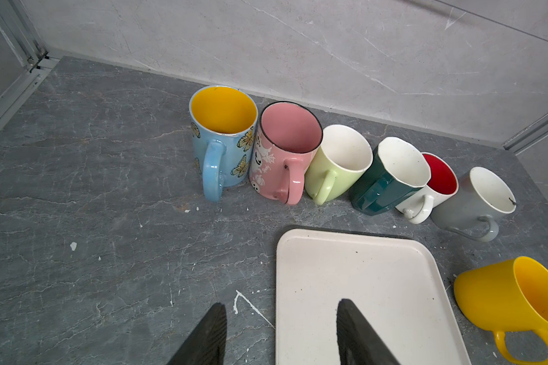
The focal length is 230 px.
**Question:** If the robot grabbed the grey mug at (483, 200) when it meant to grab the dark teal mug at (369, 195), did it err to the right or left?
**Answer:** right

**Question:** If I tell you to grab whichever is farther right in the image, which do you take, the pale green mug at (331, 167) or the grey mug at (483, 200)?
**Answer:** the grey mug

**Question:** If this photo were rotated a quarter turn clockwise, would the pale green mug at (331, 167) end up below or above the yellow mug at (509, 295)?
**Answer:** above

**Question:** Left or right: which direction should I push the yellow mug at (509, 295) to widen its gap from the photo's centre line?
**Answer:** right

